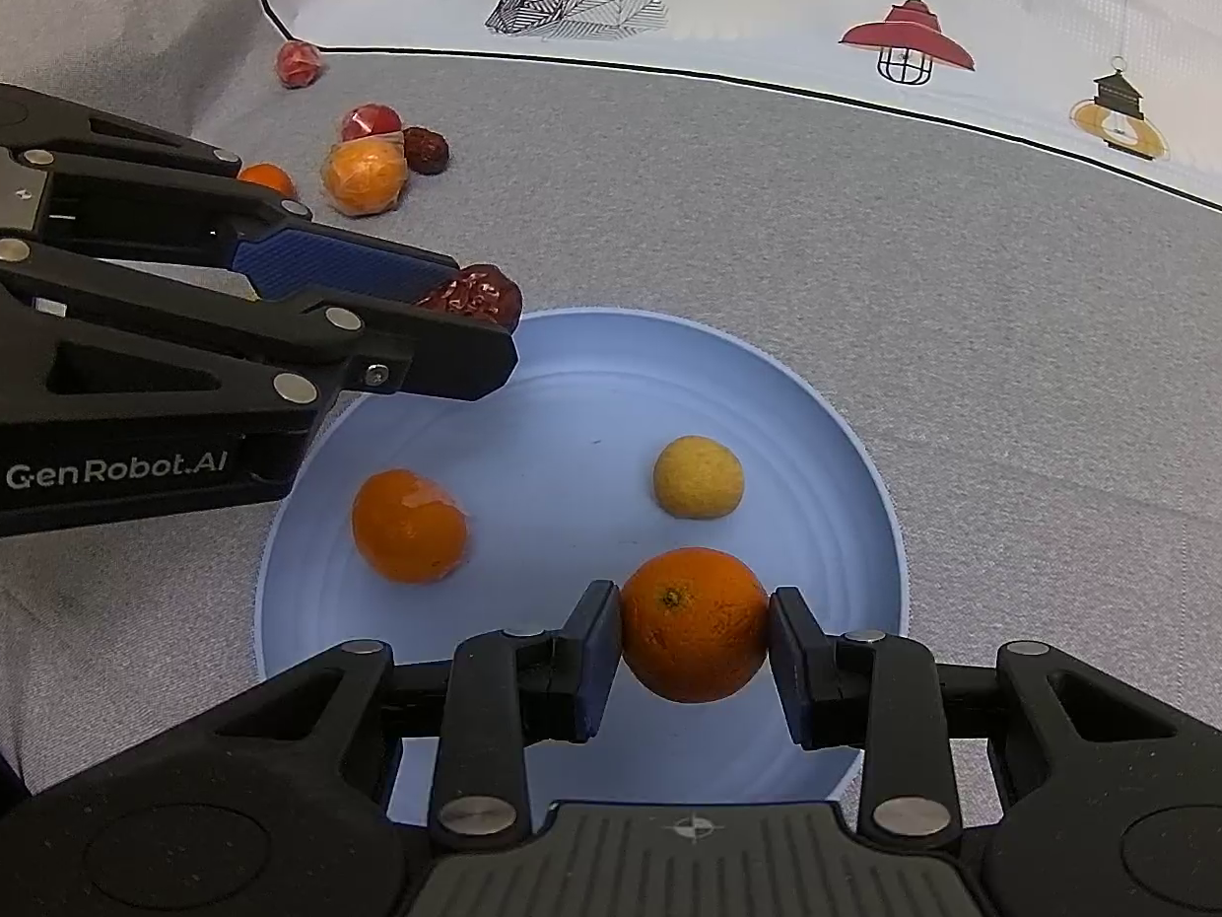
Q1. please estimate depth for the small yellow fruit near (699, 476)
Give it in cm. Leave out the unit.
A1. 22.9

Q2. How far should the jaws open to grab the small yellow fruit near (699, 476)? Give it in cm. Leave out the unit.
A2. 2.9

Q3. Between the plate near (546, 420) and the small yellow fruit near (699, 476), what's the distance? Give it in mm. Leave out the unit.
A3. 65

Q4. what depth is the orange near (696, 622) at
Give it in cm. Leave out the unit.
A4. 14.5

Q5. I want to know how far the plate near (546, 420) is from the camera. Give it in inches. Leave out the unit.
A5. 10.2

